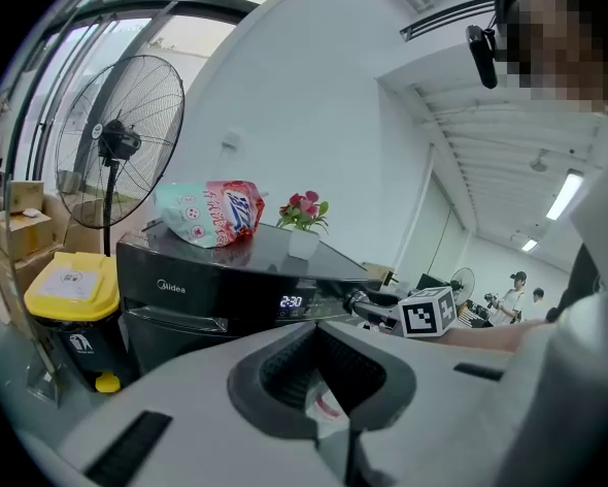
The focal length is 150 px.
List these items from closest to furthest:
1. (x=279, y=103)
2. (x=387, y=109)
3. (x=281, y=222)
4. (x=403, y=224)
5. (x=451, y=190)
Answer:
(x=281, y=222), (x=279, y=103), (x=387, y=109), (x=403, y=224), (x=451, y=190)

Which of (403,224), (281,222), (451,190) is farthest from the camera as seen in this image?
(451,190)

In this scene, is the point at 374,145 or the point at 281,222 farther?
the point at 374,145

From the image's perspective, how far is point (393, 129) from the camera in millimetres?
1173

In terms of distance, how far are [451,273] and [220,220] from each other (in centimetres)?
578.7

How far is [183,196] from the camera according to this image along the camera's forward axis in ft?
0.764

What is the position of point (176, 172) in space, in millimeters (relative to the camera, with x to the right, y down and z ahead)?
(-714, -396, 700)

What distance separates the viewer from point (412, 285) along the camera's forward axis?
2.466m

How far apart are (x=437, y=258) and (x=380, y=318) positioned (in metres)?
3.671

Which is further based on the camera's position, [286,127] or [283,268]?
[286,127]

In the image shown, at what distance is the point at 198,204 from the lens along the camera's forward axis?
0.800ft

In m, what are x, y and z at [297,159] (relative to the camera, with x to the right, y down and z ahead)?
(-0.048, -0.552, 0.953)

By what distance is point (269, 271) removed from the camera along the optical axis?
0.828ft

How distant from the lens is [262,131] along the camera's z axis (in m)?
0.817

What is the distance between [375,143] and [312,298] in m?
1.428

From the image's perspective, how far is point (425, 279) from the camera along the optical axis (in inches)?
77.16

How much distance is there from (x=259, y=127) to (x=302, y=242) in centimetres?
86.8

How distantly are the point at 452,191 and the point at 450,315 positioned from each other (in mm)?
3434

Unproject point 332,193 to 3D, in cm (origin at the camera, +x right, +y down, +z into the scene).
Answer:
(21.0, -37.7, 112.7)

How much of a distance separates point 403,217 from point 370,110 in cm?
116.5

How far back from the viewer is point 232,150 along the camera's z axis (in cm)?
79.1

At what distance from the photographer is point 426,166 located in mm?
1554

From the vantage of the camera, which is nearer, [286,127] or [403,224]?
[286,127]
